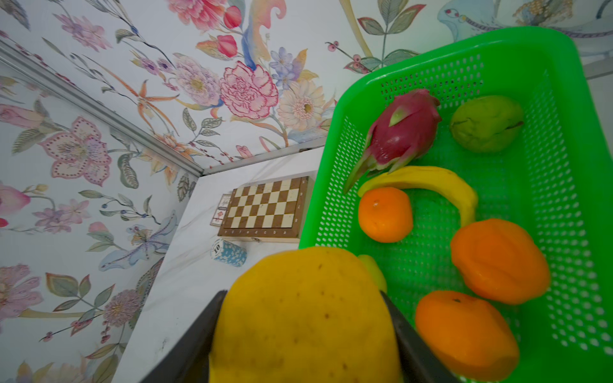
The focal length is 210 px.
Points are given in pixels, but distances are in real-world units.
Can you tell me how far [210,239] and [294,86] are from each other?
0.423 meters

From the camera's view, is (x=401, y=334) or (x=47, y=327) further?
(x=47, y=327)

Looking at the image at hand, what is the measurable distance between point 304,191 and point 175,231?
0.589 meters

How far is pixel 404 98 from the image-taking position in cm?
31.2

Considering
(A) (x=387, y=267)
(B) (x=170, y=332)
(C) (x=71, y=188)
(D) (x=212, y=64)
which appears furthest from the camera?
(C) (x=71, y=188)

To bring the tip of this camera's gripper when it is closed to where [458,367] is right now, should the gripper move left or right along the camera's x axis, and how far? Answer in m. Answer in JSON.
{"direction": "right", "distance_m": 0.135}

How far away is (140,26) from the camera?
401 mm

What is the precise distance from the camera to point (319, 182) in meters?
0.321

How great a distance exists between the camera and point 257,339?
2.68 inches

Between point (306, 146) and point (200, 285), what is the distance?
412mm

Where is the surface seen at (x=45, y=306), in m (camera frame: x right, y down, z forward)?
(-0.610, 0.285, 0.516)

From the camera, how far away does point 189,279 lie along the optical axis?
1.805 ft

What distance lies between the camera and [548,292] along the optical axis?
0.638ft

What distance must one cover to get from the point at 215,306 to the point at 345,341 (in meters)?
0.049

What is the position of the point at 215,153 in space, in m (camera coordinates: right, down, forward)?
(-0.282, -0.089, 0.726)

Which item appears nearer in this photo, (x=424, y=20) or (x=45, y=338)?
(x=424, y=20)

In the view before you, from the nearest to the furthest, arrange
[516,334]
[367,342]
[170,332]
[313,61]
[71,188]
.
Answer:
1. [367,342]
2. [516,334]
3. [313,61]
4. [170,332]
5. [71,188]

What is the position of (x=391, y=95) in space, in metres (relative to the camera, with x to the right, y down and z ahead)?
(0.160, -0.138, 0.369)

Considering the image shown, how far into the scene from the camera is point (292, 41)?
0.371 metres

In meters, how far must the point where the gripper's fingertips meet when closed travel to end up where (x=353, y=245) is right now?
0.268

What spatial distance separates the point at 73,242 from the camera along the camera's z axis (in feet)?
1.855

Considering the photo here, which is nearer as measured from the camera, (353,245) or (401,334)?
(401,334)

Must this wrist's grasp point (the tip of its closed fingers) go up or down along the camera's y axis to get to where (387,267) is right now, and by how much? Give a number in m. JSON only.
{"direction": "down", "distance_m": 0.063}

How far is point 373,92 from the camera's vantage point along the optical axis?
0.370 metres

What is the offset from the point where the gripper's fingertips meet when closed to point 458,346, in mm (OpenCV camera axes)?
(136, 80, 86)

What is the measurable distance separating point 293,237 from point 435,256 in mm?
218

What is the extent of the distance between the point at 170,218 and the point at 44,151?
0.350 m
